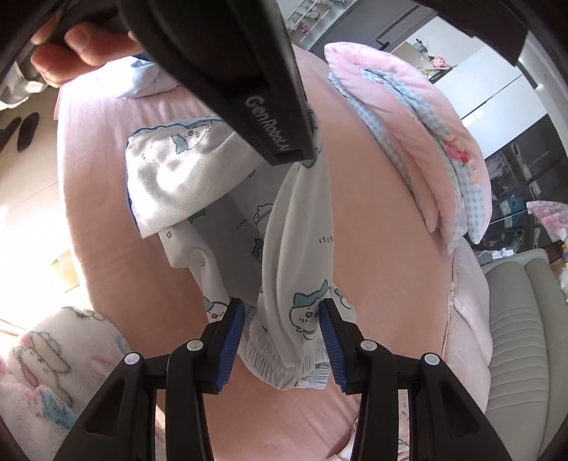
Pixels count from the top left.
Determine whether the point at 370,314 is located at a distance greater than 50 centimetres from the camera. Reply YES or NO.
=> NO
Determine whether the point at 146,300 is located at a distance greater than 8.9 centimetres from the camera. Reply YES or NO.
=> YES
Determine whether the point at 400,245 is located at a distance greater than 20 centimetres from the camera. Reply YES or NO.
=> YES
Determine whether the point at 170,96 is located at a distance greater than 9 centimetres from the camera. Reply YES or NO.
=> YES
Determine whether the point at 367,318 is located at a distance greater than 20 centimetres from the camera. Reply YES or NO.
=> YES
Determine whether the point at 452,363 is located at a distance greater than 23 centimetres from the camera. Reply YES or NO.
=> YES
